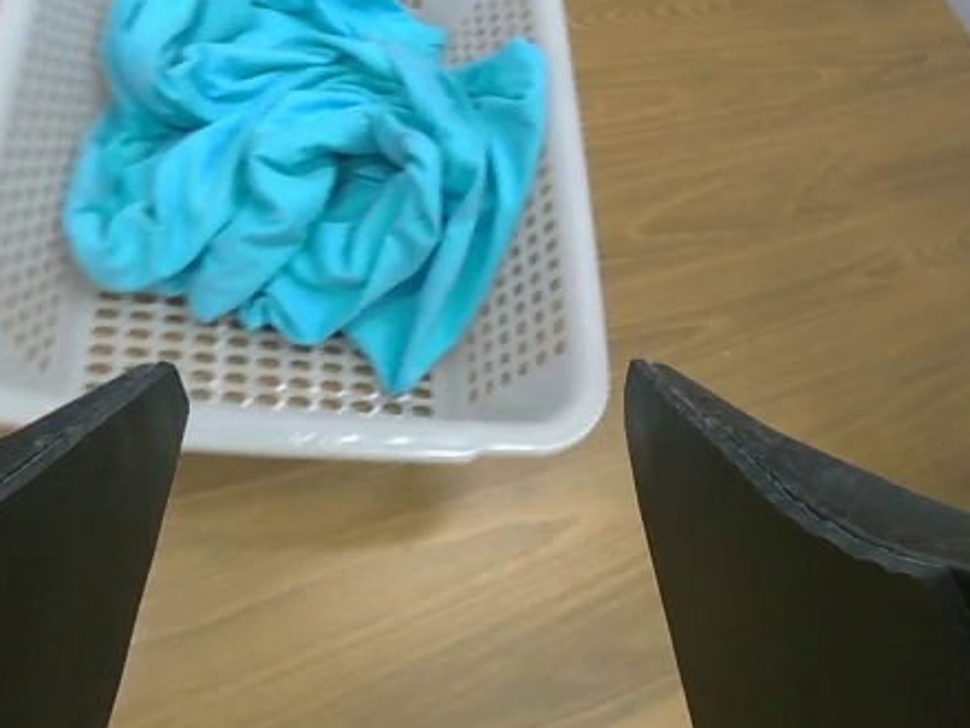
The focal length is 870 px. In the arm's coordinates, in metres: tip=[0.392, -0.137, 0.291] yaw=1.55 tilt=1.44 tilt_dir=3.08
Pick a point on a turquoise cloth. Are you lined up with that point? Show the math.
Turquoise cloth: at (289, 168)
Where the gripper would land if it went straight down: (247, 637)
Offset right in the picture ≈ -0.008 m, after correcting for the viewing angle (in raw pixels, the point is right of the landing spot)
Offset up in the picture ≈ 0.200 m
Picture right, in the arm's axes = (cos(yaw), sin(yaw)) = (cos(1.55), sin(1.55)) = (0.021, 1.000)
Picture up, in the arm's axes = (-sin(yaw), cos(yaw)) = (-1.000, 0.021)
Move = offset right · picture right + offset up · picture up = -0.008 · (0.021, 1.000) + 0.200 · (-1.000, 0.021) = (-0.200, -0.004) m
Target = tip + move = (0.392, -0.137) + (-0.200, -0.004) = (0.192, -0.141) m
Length of the move = √((-0.200)² + (-0.004)²) = 0.200 m
Lined up (within 0.02 m)? 0.200 ≥ 0.02, so no
